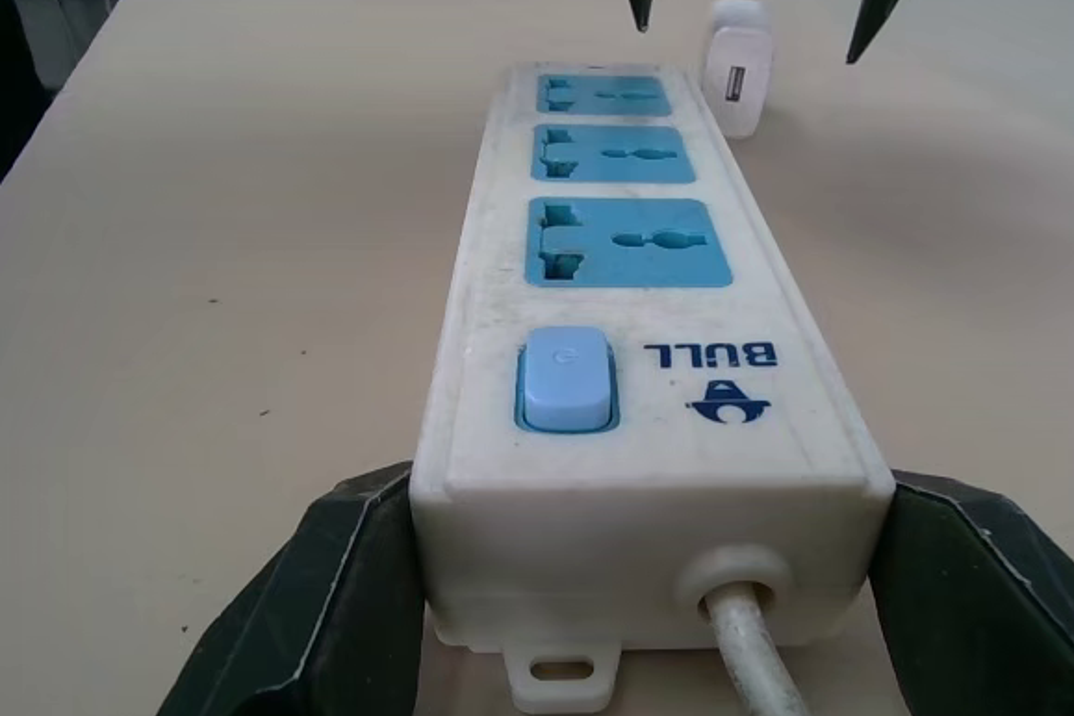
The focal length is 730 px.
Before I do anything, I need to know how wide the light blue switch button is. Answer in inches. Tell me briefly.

It's about 0.4 in across.

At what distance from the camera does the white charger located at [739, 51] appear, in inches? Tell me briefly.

8.3 in.

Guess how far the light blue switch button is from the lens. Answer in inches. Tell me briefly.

Estimated at 3.5 in.

